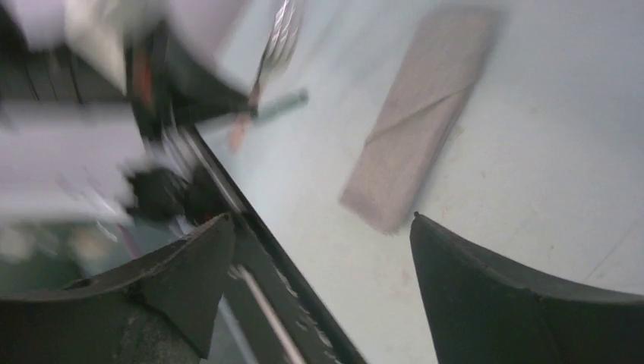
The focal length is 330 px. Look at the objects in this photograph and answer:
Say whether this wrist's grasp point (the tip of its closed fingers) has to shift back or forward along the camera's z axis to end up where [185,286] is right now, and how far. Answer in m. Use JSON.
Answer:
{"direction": "back", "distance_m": 0.057}

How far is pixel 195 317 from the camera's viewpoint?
99mm

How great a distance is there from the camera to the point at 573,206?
28.8cm

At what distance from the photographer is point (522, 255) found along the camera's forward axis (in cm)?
30.5

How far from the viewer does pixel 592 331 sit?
5.0 centimetres

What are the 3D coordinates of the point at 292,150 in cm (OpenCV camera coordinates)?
(-5.1, -4.9, 51.0)

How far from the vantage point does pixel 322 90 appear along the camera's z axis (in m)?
0.494

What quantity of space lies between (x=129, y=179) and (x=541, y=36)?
0.545m

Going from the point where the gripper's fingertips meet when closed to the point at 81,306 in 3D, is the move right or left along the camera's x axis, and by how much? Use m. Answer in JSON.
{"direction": "left", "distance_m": 0.038}

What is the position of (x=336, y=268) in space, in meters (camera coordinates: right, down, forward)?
(0.016, 0.112, 0.426)

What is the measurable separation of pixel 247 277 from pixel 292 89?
31.0cm

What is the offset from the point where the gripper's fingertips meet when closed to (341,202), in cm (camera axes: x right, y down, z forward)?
(2.2, 0.9, 26.1)

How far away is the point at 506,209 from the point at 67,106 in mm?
385

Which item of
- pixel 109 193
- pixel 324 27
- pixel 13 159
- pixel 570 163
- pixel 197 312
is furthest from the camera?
pixel 13 159

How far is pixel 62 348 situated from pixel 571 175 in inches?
14.16

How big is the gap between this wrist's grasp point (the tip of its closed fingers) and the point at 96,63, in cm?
20.6

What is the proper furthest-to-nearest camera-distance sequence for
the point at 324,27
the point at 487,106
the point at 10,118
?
the point at 324,27 → the point at 487,106 → the point at 10,118

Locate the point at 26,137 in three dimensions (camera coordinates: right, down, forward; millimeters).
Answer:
(-572, -86, 622)

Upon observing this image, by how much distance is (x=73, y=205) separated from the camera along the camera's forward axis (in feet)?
1.445

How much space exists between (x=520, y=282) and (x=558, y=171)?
0.286 metres

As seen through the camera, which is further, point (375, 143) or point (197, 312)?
point (375, 143)

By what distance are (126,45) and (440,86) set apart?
30.1 centimetres

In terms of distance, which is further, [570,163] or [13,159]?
[13,159]

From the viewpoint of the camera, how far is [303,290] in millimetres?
454

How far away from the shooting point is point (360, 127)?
0.441 meters

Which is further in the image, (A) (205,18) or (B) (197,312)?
(A) (205,18)

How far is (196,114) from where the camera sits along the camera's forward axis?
11.57 inches
